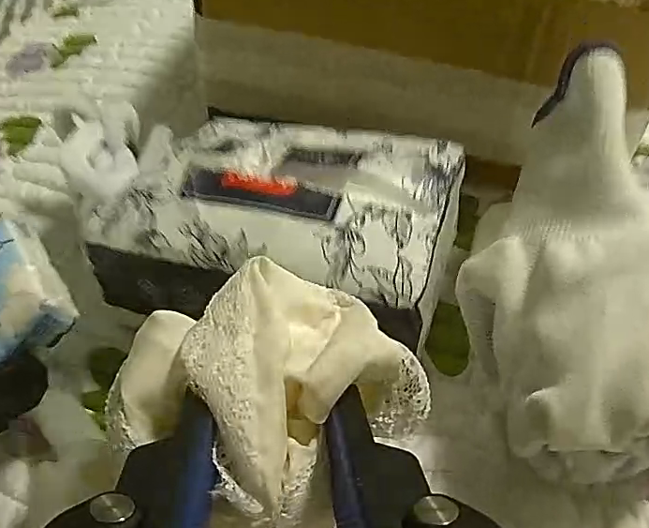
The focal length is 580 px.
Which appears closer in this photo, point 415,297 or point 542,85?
point 415,297

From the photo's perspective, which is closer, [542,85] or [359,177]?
[359,177]

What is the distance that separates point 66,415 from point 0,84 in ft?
0.86

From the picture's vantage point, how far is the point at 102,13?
1.255ft

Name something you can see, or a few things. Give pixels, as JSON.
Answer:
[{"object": "cream lace cloth", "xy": [273, 361]}]

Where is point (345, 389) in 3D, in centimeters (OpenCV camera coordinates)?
(0.4, 2.6, 11.6)

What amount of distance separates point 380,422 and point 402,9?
0.16 meters

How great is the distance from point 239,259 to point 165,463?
81mm

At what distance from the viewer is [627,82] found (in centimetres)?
21.4

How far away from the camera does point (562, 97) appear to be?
175 millimetres

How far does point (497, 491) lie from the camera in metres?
0.15

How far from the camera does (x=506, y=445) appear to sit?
15.8 cm

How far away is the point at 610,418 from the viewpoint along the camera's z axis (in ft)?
0.40

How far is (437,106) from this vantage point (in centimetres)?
23.7

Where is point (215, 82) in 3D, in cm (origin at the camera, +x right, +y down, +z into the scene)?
(-5.0, -8.5, 25.7)

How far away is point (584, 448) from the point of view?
0.12 m

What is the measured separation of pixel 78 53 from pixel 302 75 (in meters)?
0.20

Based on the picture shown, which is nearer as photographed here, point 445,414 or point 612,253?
point 612,253
